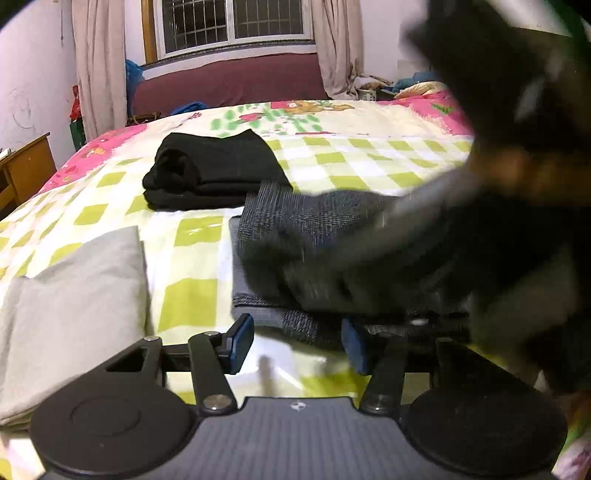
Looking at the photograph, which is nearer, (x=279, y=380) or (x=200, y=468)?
(x=200, y=468)

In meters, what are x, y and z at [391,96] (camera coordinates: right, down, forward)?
(0.616, -1.038, 1.502)

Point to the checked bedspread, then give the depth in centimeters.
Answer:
[192,266], 26.9 centimeters

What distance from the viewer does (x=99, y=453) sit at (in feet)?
0.11

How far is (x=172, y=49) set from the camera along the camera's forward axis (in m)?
1.82

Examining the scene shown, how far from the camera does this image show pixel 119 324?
179 millimetres

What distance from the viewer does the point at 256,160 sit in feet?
1.43

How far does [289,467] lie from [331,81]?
7.681ft

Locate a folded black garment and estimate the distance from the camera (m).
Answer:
(214, 170), 0.389 m

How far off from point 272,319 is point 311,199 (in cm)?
11.6

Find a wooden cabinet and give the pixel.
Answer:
(26, 173)

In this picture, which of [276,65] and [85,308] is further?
[276,65]

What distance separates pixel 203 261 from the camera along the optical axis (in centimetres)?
27.4

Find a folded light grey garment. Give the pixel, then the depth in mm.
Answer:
[74,306], 192 mm

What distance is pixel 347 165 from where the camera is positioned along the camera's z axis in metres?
0.49

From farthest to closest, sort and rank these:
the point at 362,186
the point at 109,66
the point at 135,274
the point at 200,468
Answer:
the point at 109,66 > the point at 362,186 > the point at 135,274 > the point at 200,468

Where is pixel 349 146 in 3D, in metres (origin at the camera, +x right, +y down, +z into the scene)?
(0.123, -0.254, 0.595)

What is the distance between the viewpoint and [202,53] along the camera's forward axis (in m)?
1.77

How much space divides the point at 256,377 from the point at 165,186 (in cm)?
30.4

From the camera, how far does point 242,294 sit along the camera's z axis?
0.673 ft

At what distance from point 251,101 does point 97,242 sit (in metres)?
2.04
